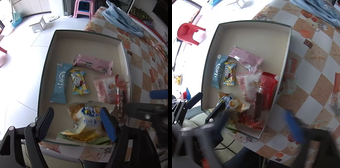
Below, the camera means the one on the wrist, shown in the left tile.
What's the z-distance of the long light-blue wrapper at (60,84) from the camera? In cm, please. 17.2 centimeters
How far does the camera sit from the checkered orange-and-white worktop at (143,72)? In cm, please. 24.0 centimeters
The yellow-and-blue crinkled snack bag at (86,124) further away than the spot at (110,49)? no
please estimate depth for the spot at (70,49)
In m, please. 0.213 meters
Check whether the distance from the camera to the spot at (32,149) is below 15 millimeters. no
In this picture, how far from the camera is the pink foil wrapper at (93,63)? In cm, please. 20.3 centimeters
